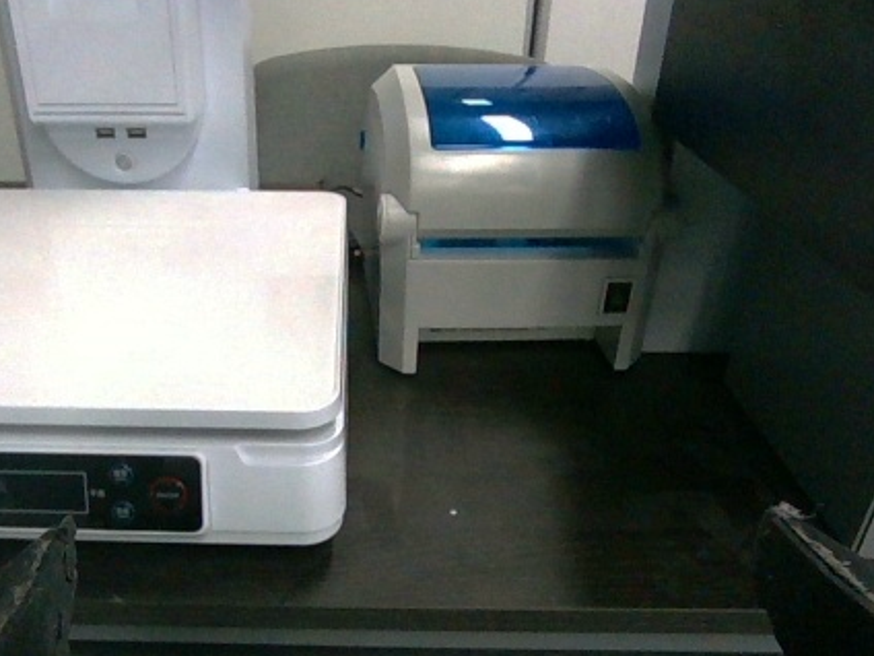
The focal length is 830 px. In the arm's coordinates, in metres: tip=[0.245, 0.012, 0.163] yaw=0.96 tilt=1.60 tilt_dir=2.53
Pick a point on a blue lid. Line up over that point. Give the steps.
Blue lid: at (520, 211)
Spot straight below the gripper: below the picture
Offset right in the picture ≈ 0.102 m
Offset up in the picture ≈ 0.395 m
Picture right, in the arm's axes = (cos(yaw), sin(yaw)) = (cos(0.96), sin(0.96)) = (0.574, 0.819)
Picture up, in the arm's axes = (-sin(yaw), cos(yaw)) = (-0.819, 0.574)
Move = offset right × picture right + offset up × picture up = 0.102 × (0.574, 0.819) + 0.395 × (-0.819, 0.574) = (-0.265, 0.310) m
Target = tip + move = (0.245, 0.012) + (-0.265, 0.310) = (-0.020, 0.322) m
Length of the move = √((-0.265)² + 0.310²) = 0.408 m
Already lined up (within 0.02 m)? 0.408 ≥ 0.02, so no
